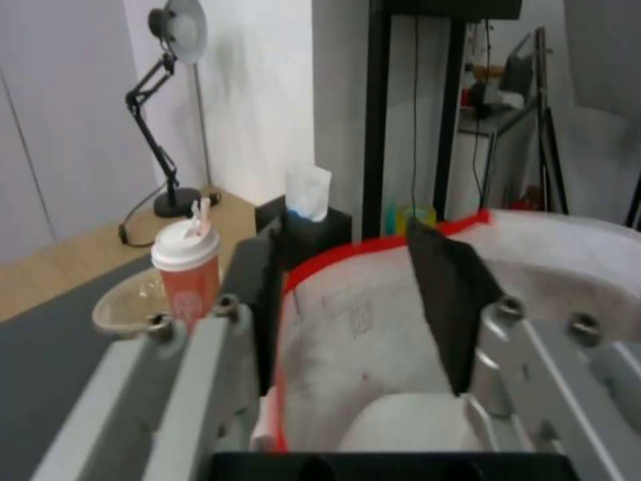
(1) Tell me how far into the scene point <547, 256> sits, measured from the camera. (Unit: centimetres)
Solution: About 18.1 cm.
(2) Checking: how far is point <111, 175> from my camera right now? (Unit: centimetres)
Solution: About 130.4 cm.
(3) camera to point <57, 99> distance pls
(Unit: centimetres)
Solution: About 112.6 cm.
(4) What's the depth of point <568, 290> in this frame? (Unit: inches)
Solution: About 7.0 in.
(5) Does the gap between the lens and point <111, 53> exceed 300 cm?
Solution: No.
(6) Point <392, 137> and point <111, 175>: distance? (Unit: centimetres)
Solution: About 111.5 cm.
